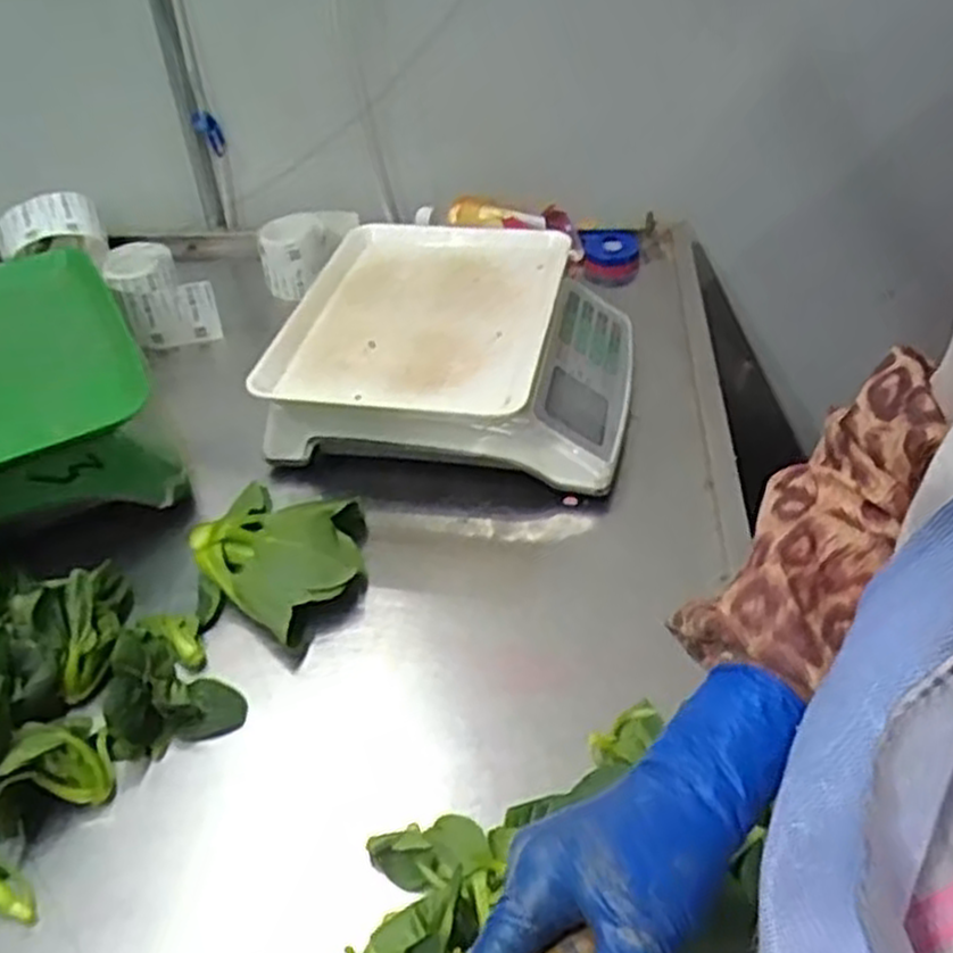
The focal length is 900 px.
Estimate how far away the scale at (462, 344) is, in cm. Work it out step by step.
Endpoints: (251, 369), (634, 369)
Real size: about 32.2 cm
Apparent size = 634 - 251 = 383 px
Depth = focal length * real size / apparent size = 900 * 32.2 / 383 = 75.7 cm
